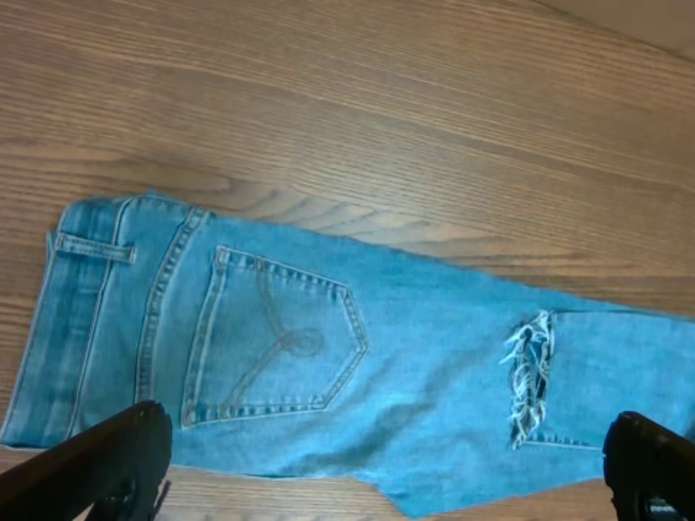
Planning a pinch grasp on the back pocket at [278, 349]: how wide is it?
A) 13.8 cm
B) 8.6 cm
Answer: A)
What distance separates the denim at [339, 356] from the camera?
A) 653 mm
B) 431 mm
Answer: B)
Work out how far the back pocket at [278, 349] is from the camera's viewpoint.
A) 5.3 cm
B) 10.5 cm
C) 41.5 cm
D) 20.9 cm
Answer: C)
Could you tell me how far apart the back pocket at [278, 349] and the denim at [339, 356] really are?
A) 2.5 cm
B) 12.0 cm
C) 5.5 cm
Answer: C)
